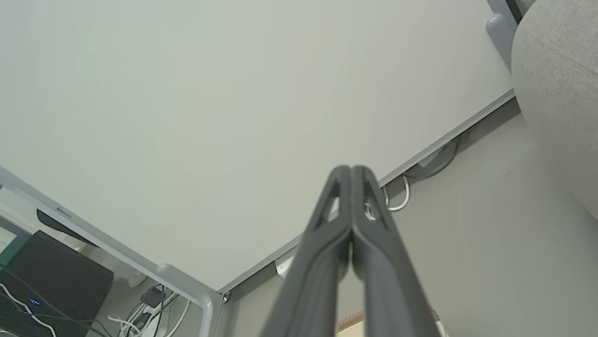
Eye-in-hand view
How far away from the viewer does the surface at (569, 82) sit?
approximately 26.4 cm
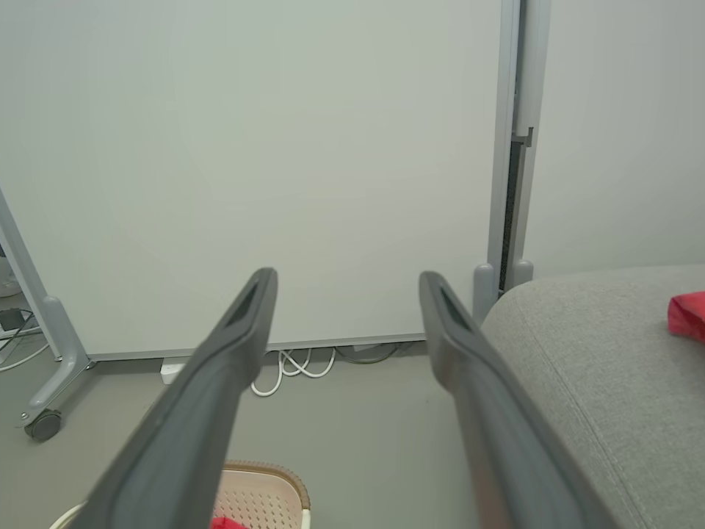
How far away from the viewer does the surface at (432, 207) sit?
approximately 67.8 cm
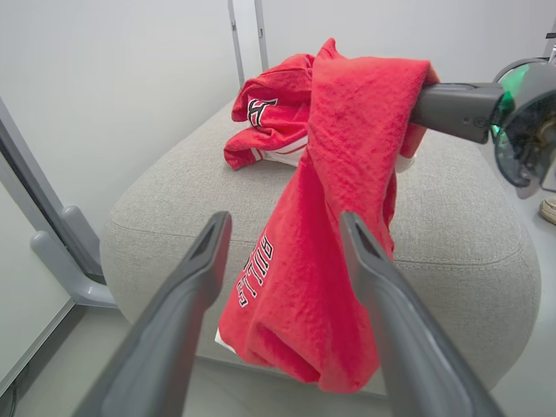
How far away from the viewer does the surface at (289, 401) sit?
approximately 47.6 cm
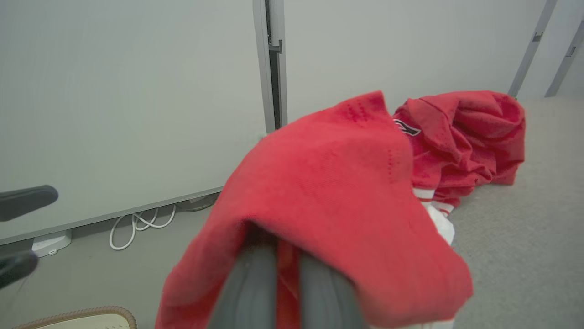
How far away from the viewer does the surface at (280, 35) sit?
approximately 56.6 cm
